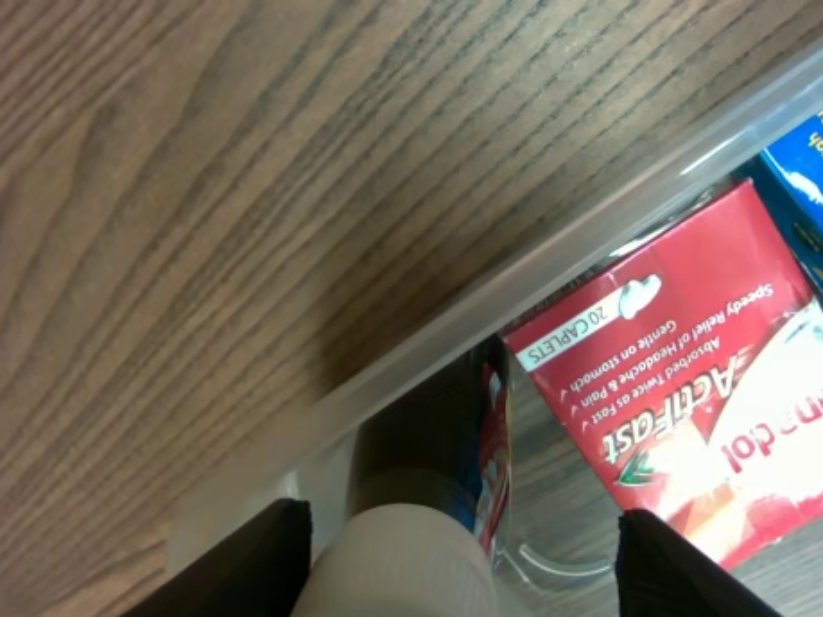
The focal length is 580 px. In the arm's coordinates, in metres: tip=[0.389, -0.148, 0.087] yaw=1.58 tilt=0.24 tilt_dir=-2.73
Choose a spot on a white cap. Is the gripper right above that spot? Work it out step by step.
White cap: at (400, 585)
Where the gripper would land: (454, 530)
Gap right in the picture ≈ -0.005 m
Gap up in the picture ≈ 0.003 m
Picture right, in the arm's axes = (cos(yaw), sin(yaw)) = (cos(1.58), sin(1.58)) = (-0.009, 1.000)
Picture up, in the arm's axes = (-sin(yaw), cos(yaw)) = (-1.000, -0.009)
Move = gap right * picture right + gap up * picture up = -0.005 * (-0.009, 1.000) + 0.003 * (-1.000, -0.009) = (-0.003, -0.005) m
Goal = tip + move = (0.389, -0.148) + (-0.003, -0.005) = (0.386, -0.153) m
Distance to move = sqrt((-0.003)^2 + (-0.005)^2) = 0.006 m
Lined up (within 0.02 m)? 0.006 < 0.02, so yes
